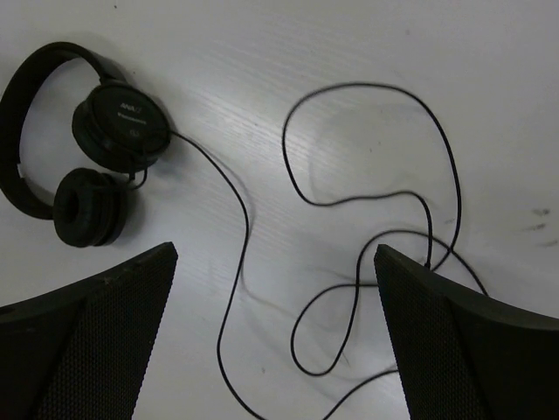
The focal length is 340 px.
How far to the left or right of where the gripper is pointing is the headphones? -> Left: 4.7 inches.
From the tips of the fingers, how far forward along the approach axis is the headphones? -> About 4.9 inches.
